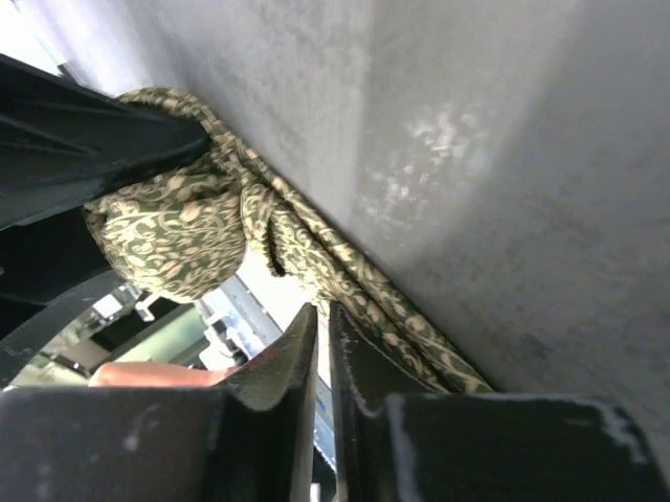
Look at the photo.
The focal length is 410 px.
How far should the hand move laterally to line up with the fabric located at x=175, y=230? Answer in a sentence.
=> The lateral offset of the fabric located at x=175, y=230 from the gripper fingertips is 4.9 cm left.
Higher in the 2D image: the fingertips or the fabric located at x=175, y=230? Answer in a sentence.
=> The fabric located at x=175, y=230 is higher in the 2D image.
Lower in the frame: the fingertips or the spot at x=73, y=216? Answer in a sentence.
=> In the frame, the fingertips appear lower than the spot at x=73, y=216.
